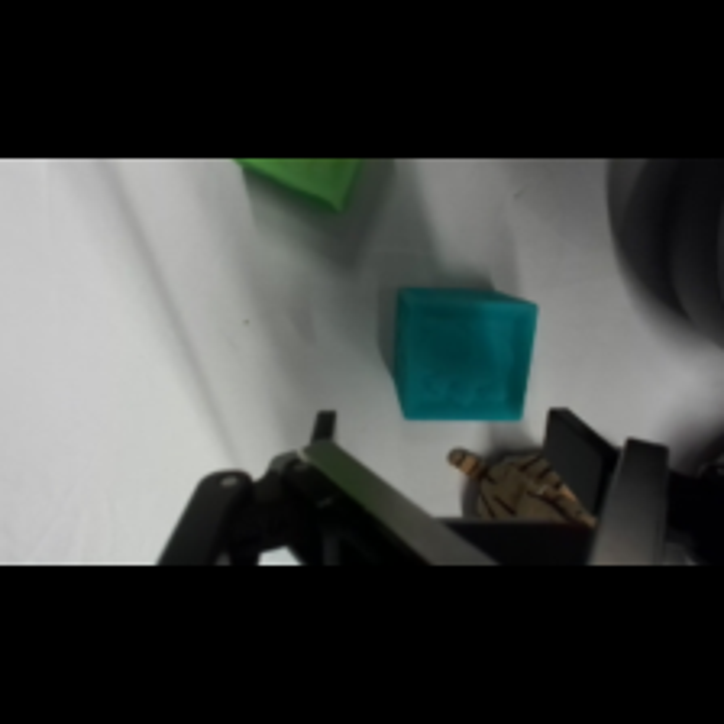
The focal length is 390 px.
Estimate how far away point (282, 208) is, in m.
0.203
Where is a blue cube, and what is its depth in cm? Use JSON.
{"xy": [460, 353], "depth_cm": 17.2}
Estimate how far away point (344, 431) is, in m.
0.235
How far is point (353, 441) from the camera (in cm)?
23.6
